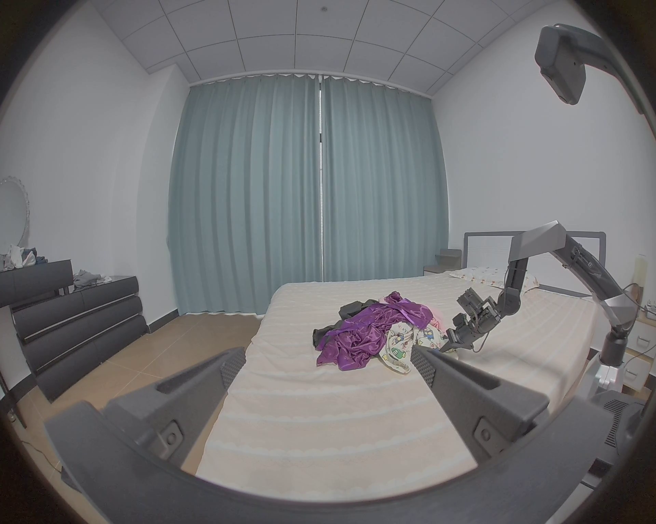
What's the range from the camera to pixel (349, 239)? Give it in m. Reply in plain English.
Estimated at 1.81 m.
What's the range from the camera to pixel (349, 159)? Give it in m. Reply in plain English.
Estimated at 1.71 m.
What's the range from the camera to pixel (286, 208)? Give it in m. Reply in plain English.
Estimated at 1.68 m.
